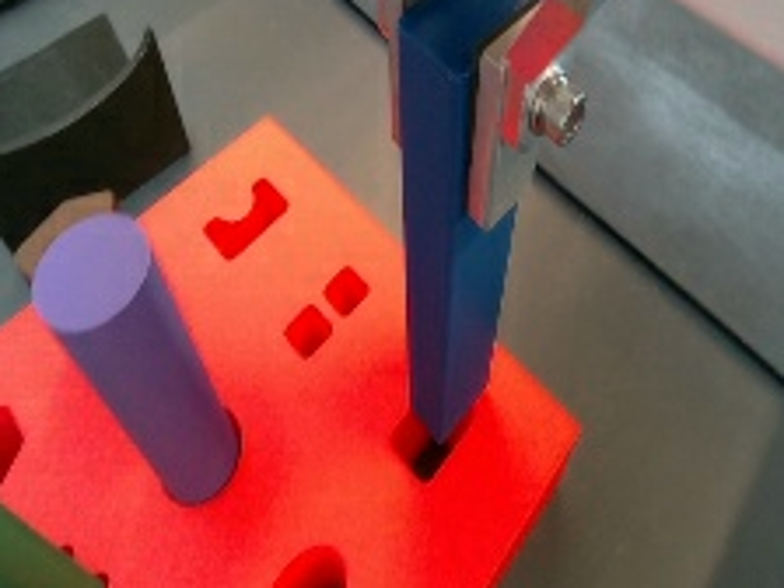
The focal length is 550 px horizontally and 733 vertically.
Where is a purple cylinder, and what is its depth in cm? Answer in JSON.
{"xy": [103, 292], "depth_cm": 15.3}
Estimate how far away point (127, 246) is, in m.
0.161
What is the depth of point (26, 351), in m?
0.257
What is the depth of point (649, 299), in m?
0.336
